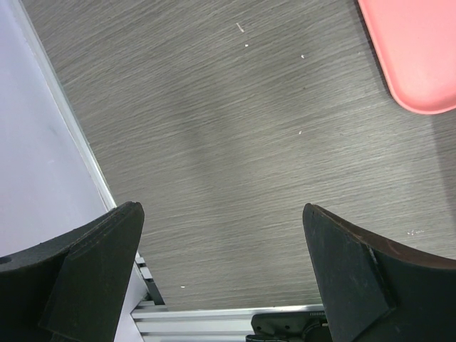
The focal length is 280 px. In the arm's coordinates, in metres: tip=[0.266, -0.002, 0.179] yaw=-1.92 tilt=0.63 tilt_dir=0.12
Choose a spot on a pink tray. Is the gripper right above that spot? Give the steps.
Pink tray: pixel (412, 32)
Where the gripper would land: (272, 143)
Offset right in the picture ≈ 0.112 m
Offset up in the picture ≈ 0.104 m
Picture right, in the arm's axes = (cos(yaw), sin(yaw)) = (cos(-1.92), sin(-1.92)) = (-0.342, -0.940)
Picture up, in the arm's axes = (-sin(yaw), cos(yaw)) = (0.940, -0.342)
Move = offset right × picture right + offset up × picture up = 0.112 × (-0.342, -0.940) + 0.104 × (0.940, -0.342) = (0.059, -0.141) m
Goal = tip + move = (0.266, -0.002) + (0.059, -0.141) = (0.325, -0.143) m
Distance to move = √(0.059² + (-0.141)²) = 0.153 m
Lined up (within 0.02 m)? 0.153 ≥ 0.02, so no
